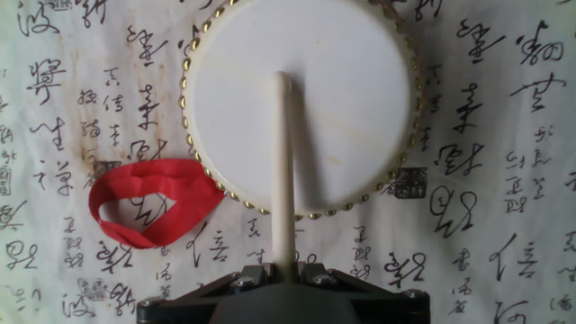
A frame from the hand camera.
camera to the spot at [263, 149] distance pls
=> about 0.274 m
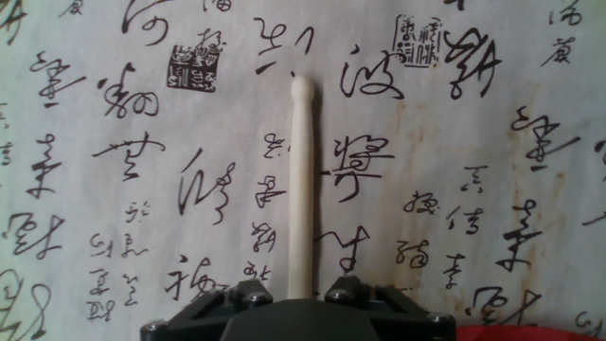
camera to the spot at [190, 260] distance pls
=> about 0.275 m
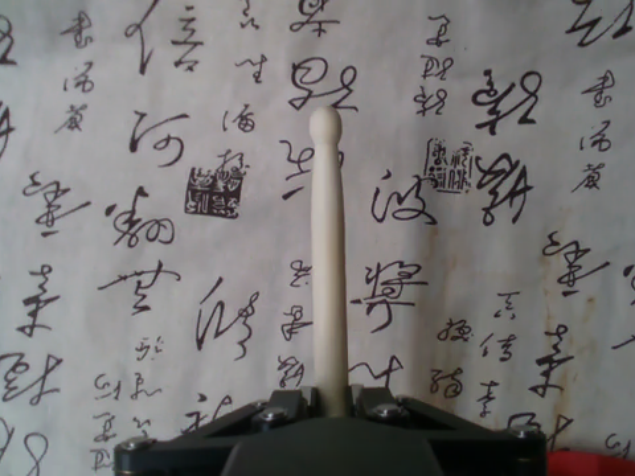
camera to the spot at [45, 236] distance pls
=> about 0.354 m
